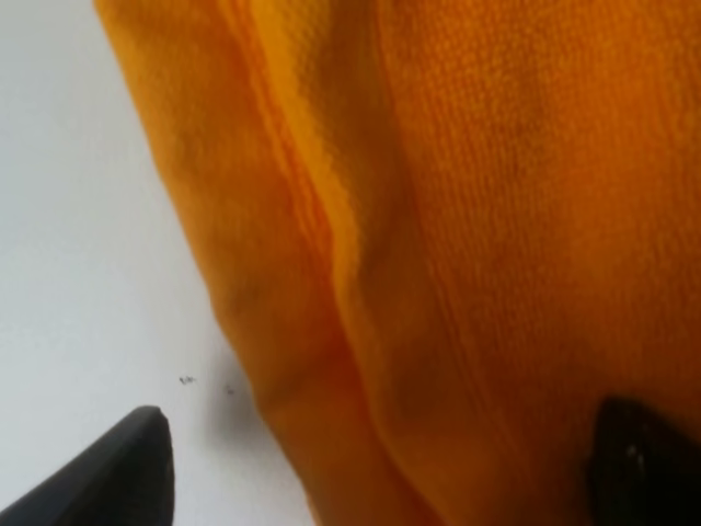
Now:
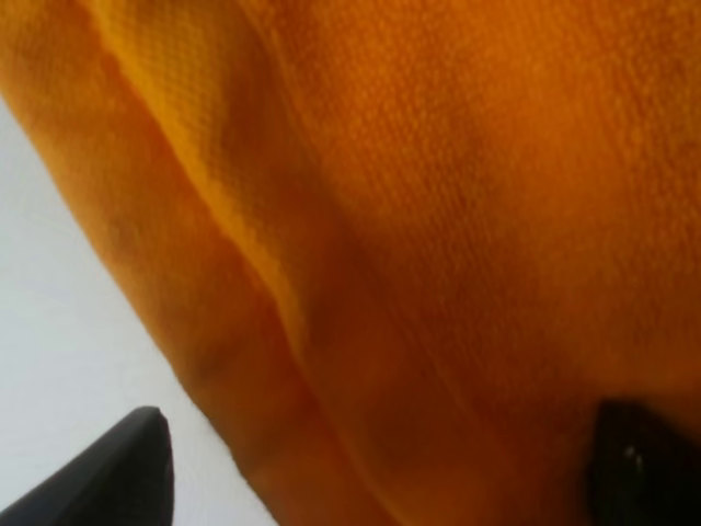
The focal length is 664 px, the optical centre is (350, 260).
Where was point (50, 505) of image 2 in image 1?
on the gripper
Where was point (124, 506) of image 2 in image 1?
on the gripper
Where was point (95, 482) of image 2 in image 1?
on the gripper
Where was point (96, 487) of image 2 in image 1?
on the gripper
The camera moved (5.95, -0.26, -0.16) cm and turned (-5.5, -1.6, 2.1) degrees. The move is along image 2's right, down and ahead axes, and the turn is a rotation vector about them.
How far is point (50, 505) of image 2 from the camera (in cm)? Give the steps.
Match in image 1: it moves with the camera, so can't triangulate
Estimated depth ≈ 7.8 cm
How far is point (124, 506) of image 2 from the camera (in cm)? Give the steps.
Match in image 1: it moves with the camera, so can't triangulate
Estimated depth ≈ 9.1 cm
